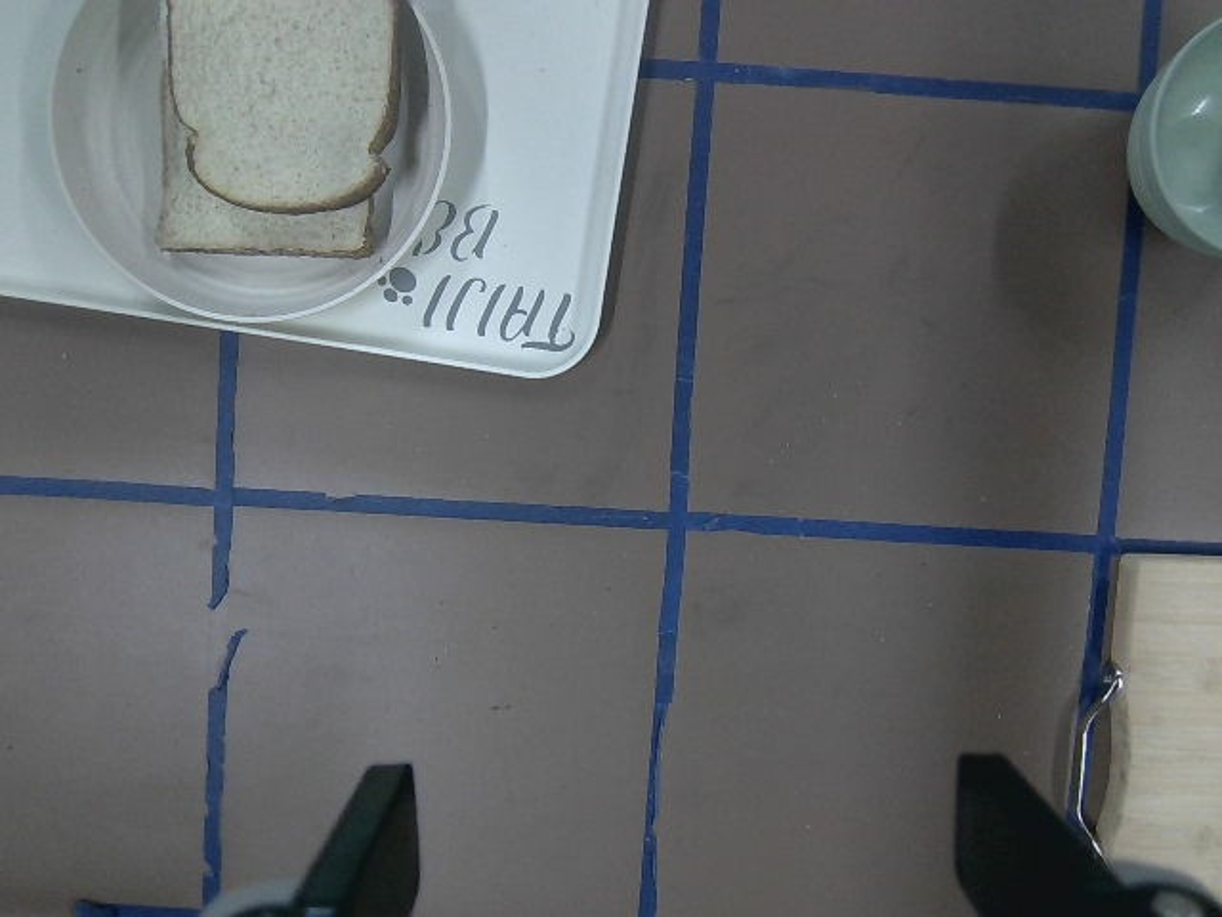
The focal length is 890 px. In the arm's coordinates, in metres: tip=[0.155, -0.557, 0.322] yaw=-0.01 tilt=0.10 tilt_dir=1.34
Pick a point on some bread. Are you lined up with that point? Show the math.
Bread: at (281, 85)
Where the gripper would land: (626, 558)
Gap right in the picture ≈ -0.161 m
Gap up in the picture ≈ 0.234 m
Picture right, in the arm's axes = (cos(yaw), sin(yaw)) = (cos(-0.01), sin(-0.01)) = (1.000, -0.010)
Picture up, in the arm's axes = (-sin(yaw), cos(yaw)) = (0.010, 1.000)
Move = gap right × picture right + gap up × picture up = -0.161 × (1.000, -0.010) + 0.234 × (0.010, 1.000) = (-0.159, 0.236) m
New position = tip + move = (0.155, -0.557) + (-0.159, 0.236) = (-0.004, -0.321) m
Distance to move = √((-0.159)² + 0.236²) = 0.285 m
Lined up (within 0.02 m)? 0.285 ≥ 0.02, so no
